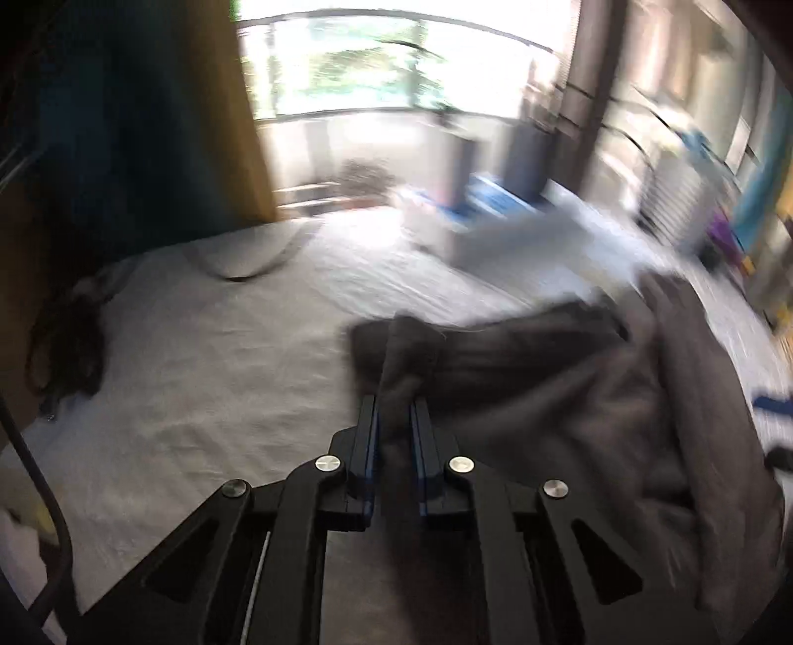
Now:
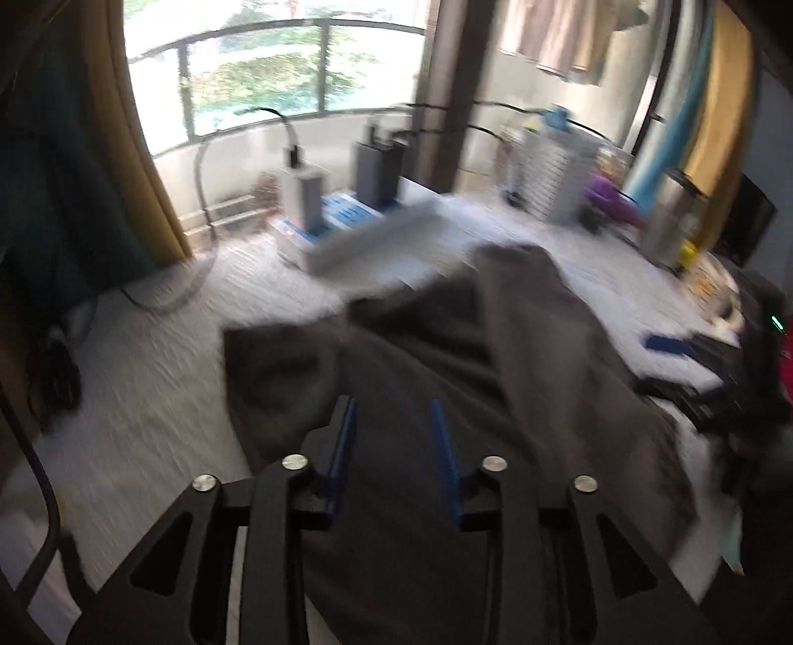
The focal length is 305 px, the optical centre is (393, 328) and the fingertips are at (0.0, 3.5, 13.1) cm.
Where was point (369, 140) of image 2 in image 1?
[527, 119]
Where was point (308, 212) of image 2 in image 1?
[459, 183]
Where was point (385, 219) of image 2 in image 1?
[538, 215]
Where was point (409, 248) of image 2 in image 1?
[559, 256]
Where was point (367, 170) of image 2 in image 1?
[522, 153]
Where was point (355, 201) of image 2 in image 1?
[500, 188]
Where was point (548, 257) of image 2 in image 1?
[696, 294]
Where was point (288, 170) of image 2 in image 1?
[439, 128]
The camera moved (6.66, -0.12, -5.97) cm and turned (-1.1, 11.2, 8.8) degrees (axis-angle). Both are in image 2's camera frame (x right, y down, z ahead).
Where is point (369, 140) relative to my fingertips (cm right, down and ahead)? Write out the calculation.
Same point in image 1: (527, 119)
Lens distortion: too large to triangulate
Estimated depth ≈ 25.5 cm
Right of the camera ≈ -2.3 cm
Down from the camera ≈ -18.3 cm
From the fingertips = (right, down, depth) - fingertips = (-2.3, -18.3, 25.5) - (0.0, 3.5, 13.1) = (-2.3, -21.8, 12.4) cm
Between the fingers? no
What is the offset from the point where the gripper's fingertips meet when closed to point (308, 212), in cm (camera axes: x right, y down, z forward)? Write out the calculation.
Same point in image 1: (459, 183)
Lens distortion: too large to triangulate
Estimated depth ≈ 25.0 cm
Right of the camera ≈ -7.6 cm
Down from the camera ≈ -10.3 cm
From the fingertips = (right, down, depth) - fingertips = (-7.6, -10.3, 25.0) - (0.0, 3.5, 13.1) = (-7.6, -13.8, 11.9) cm
Between the fingers? no
